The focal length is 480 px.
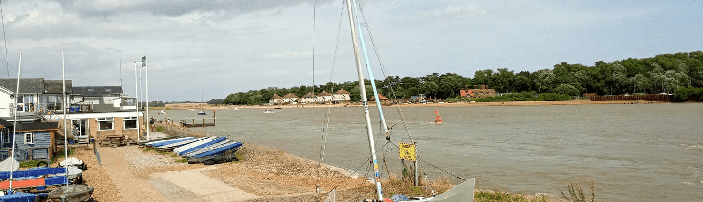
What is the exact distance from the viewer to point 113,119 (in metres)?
37.0

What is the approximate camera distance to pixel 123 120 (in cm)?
3734

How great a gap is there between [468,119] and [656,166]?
51821mm

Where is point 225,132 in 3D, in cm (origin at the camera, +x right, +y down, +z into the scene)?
(-1606, 402, 6147)

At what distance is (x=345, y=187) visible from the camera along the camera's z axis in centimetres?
1797

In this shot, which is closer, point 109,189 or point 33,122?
point 109,189

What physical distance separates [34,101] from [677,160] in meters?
42.4

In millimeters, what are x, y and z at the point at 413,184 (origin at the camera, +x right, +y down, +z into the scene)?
(2009, 2691, 15633)

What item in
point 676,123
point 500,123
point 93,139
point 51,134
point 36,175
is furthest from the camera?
point 500,123

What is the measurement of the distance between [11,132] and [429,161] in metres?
22.9

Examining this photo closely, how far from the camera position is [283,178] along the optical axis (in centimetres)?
2059

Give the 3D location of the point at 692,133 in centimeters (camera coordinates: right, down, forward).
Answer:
(3069, 289, 4344)

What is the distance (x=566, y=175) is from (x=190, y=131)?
123ft

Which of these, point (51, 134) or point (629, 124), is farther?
point (629, 124)

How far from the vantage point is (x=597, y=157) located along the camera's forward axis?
29688 mm

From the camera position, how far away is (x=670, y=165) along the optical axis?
84.1 ft

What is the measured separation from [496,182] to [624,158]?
39.9 feet

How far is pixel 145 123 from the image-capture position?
59.4 meters

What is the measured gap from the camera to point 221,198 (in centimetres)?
1566

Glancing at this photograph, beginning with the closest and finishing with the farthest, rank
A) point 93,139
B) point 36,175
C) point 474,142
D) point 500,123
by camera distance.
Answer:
point 36,175, point 93,139, point 474,142, point 500,123

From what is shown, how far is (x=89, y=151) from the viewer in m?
29.6

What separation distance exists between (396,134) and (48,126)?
31285mm

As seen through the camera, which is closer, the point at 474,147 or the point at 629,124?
the point at 474,147
